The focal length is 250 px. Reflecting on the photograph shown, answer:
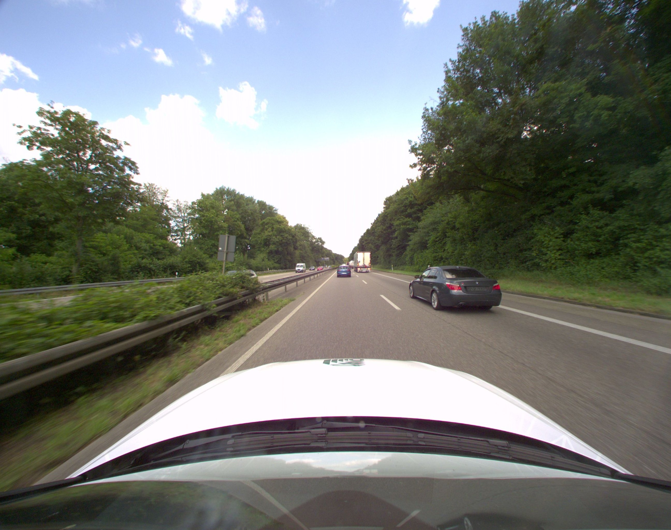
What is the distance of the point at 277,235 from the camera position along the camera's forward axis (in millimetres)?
72582

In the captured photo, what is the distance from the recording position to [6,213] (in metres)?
24.4

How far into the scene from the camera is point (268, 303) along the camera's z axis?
31.8 feet

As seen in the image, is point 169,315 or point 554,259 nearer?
point 169,315

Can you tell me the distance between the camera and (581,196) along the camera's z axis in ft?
41.3

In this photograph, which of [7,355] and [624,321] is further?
[624,321]

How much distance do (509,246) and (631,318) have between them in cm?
1181

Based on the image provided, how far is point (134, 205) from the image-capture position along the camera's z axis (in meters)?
23.0

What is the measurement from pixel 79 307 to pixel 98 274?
2346 cm

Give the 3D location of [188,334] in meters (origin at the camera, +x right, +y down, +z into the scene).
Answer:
(-3.23, 1.49, 5.33)

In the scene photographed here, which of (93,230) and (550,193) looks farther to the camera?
(93,230)

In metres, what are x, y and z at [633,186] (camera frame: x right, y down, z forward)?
(11.40, -2.97, 9.78)

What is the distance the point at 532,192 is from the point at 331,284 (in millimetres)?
14871

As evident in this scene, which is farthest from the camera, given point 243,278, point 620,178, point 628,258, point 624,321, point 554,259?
point 554,259

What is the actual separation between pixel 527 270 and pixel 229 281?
694 inches

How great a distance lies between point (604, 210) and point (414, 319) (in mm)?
12341

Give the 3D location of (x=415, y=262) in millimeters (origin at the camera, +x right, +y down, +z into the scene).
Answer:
(11820, -239, 39394)

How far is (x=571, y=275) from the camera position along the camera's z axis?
12440mm

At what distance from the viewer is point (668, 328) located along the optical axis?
557cm

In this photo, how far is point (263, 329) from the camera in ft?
19.7

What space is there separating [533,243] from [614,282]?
4.74 m

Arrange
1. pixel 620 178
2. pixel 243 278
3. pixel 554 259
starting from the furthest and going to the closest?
pixel 554 259
pixel 620 178
pixel 243 278

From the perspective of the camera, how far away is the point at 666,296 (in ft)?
27.2
